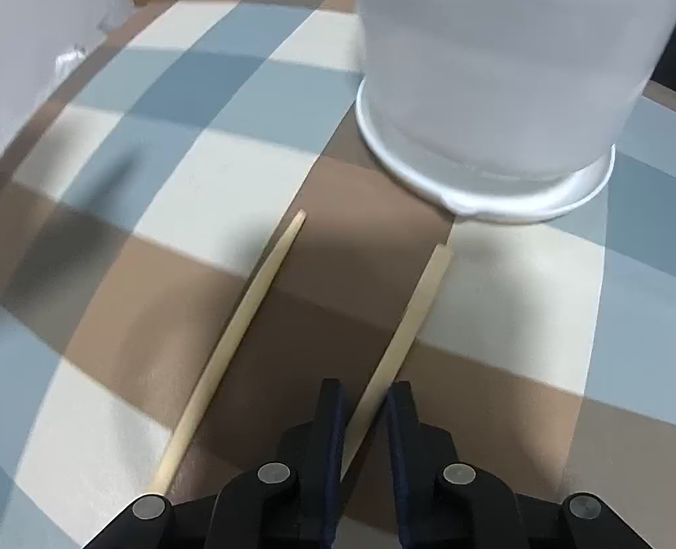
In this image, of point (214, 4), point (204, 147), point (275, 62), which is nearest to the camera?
point (204, 147)

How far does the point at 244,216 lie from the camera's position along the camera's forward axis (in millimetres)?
157

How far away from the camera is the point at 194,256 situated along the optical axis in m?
0.15

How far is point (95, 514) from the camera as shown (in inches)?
4.32

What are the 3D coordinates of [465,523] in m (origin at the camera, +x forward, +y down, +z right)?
(0.064, 0.047, 0.023)

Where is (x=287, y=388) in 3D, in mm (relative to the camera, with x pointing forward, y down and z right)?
(126, 36, -16)

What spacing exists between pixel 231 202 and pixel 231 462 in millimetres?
98

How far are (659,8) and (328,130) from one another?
0.14 m

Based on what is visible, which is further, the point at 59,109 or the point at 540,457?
the point at 59,109

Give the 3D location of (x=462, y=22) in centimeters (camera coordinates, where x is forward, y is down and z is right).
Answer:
(8.1, -6.0, 2.8)

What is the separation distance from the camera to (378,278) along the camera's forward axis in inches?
5.50

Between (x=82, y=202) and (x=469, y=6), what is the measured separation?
183 mm

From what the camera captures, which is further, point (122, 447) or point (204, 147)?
point (204, 147)

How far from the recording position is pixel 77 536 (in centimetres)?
10.6

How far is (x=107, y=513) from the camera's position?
0.11 metres

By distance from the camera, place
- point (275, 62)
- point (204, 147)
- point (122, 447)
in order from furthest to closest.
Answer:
point (275, 62)
point (204, 147)
point (122, 447)

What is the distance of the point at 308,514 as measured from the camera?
6.8 cm

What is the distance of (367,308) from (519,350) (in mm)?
52

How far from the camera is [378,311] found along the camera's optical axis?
0.13m

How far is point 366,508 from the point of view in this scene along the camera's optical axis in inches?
4.24

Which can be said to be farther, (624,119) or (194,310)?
(194,310)

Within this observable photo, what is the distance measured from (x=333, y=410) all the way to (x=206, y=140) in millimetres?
138

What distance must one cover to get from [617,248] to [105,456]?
0.682 ft
